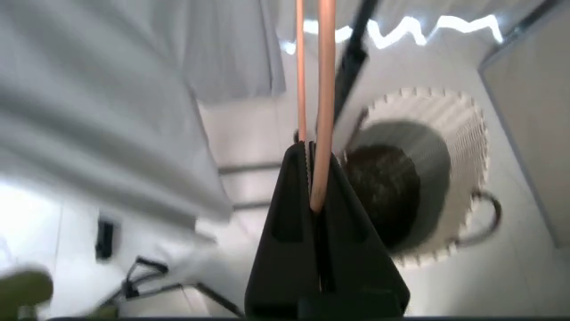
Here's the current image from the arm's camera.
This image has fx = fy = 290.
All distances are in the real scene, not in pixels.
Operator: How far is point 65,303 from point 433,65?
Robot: About 171.0 cm
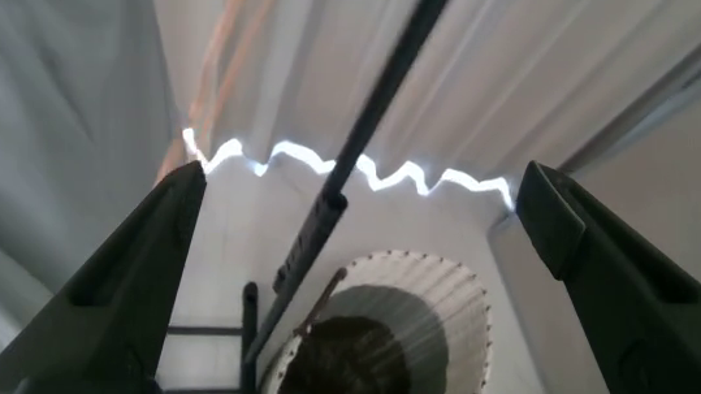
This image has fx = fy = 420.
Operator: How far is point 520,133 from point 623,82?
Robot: About 31.9 cm
